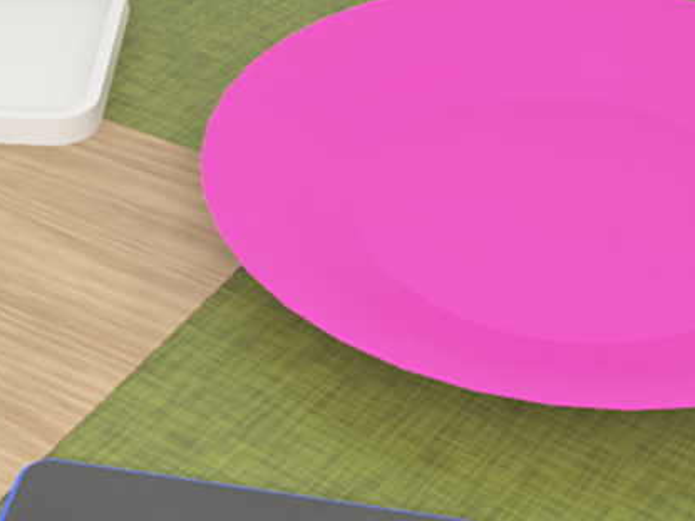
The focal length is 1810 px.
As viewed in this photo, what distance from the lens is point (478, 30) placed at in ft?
2.378

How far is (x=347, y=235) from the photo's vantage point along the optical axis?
630mm

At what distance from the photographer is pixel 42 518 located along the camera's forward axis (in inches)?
20.26

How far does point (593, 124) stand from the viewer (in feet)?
2.278

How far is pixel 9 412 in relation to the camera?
0.560 metres

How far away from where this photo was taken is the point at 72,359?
582 millimetres

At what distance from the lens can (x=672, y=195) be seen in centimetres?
65.9

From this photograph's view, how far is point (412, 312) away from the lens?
59.5 centimetres

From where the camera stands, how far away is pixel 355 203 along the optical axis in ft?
2.128
